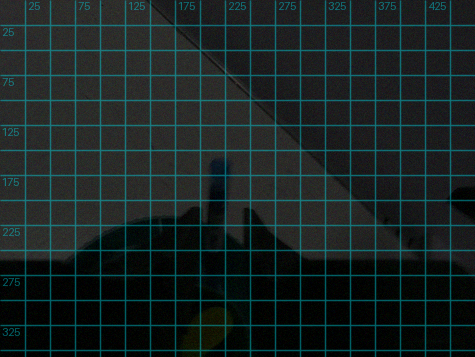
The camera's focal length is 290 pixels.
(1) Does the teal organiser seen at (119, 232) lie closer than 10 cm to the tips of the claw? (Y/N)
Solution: Y.
